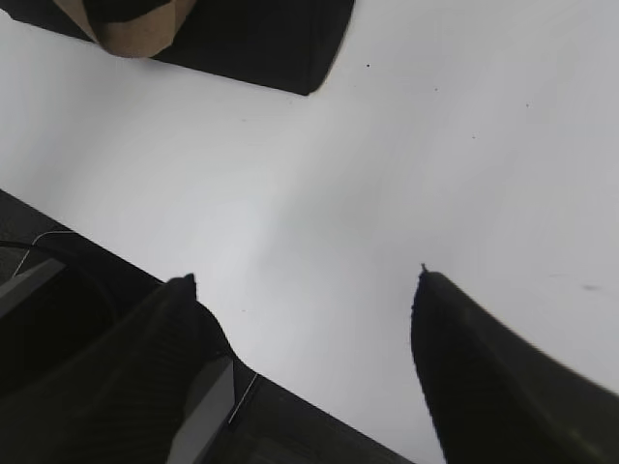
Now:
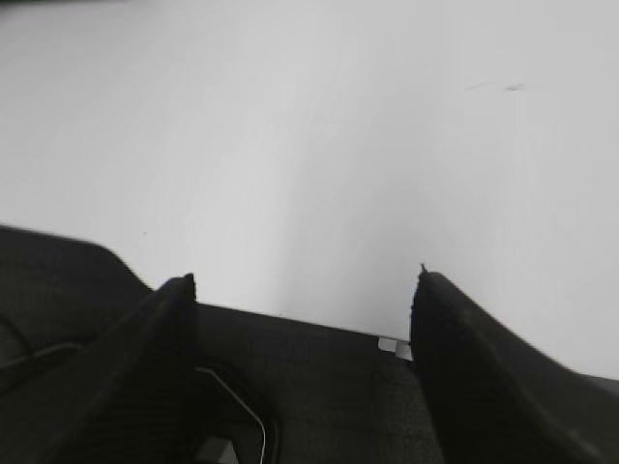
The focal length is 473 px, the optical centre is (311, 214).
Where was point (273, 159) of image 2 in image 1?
[355, 284]
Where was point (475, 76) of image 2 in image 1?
[551, 270]
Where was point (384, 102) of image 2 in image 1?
[465, 267]
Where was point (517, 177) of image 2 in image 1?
hidden
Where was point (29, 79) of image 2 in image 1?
[171, 142]
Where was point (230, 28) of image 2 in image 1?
[356, 151]
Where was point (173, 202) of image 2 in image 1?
[265, 294]
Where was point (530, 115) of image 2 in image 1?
[582, 320]
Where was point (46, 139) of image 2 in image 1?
[175, 204]
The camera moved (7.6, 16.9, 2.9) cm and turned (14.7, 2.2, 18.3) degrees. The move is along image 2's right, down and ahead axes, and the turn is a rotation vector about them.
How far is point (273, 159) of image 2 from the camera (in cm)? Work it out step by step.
In image 1: (355, 284)
Lens distortion: small
Corrected for the turn = (355, 284) rotated by (-14.7, -2.2, -18.3) degrees = (381, 397)
Parallax in y = 397 − 159 = 238 px
Pixels from centre = 397 − 214 = 183 px
Depth = (focal length × move down − pixels from centre × move ahead) ÷ parallax = (473 × 16.9 − 183 × 2.9) ÷ 238 = (7993.7 − 530.7) ÷ 238 = 7463 ÷ 238 = 31.4 cm
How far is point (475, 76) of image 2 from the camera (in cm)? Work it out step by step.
In image 1: (551, 270)
Lens distortion: small
Corrected for the turn = (551, 270) rotated by (-14.7, -2.2, -18.3) degrees = (564, 315)
Parallax in y = 315 − 76 = 239 px
Pixels from centre = 315 − 214 = 101 px
Depth = (focal length × move down − pixels from centre × move ahead) ÷ parallax = (473 × 16.9 − 101 × 2.9) ÷ 239 = (7993.7 − 292.9) ÷ 239 = 7700.8 ÷ 239 = 32.2 cm
